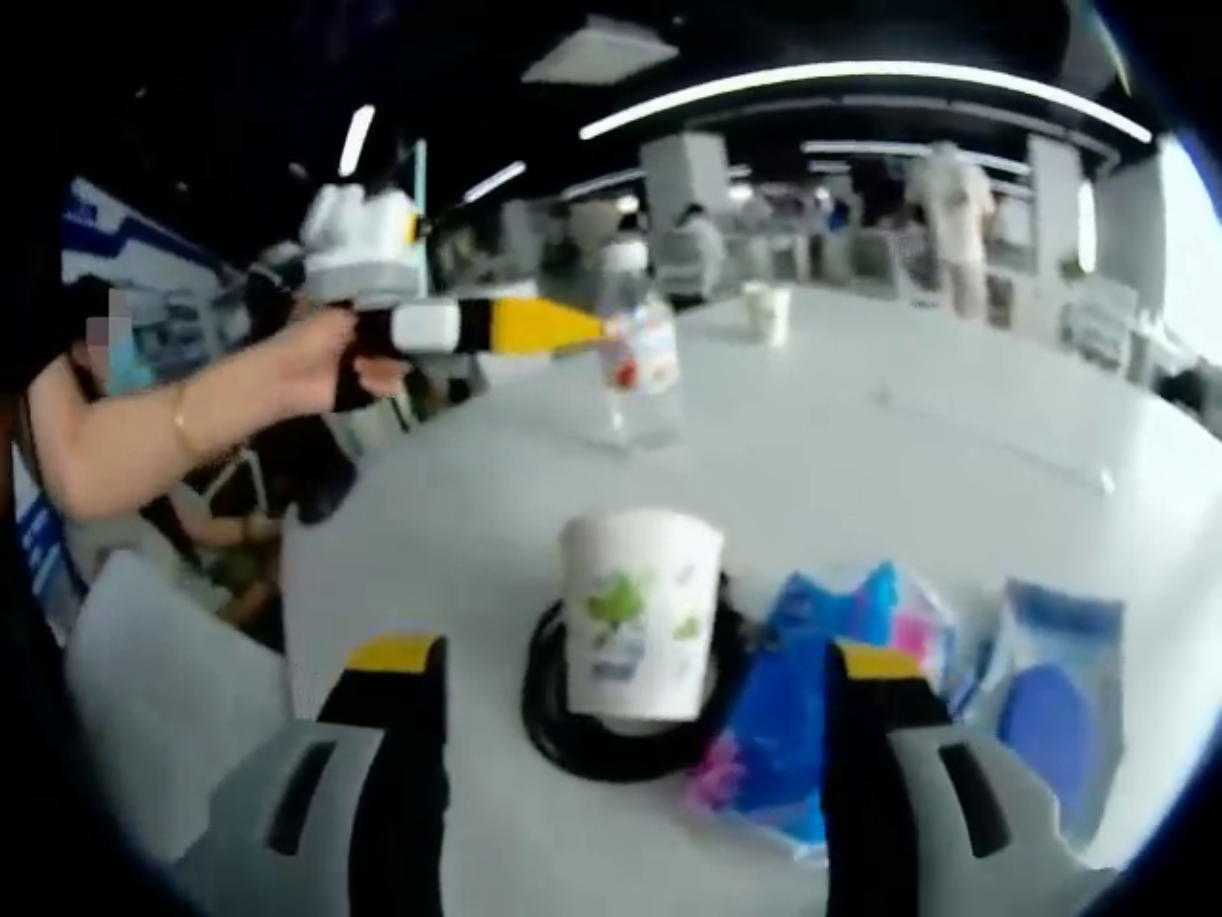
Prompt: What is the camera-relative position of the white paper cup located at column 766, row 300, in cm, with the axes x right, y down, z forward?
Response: (19.7, -23.6, 52.2)

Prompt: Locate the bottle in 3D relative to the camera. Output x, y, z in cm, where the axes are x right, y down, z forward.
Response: (0.8, -8.4, 29.0)

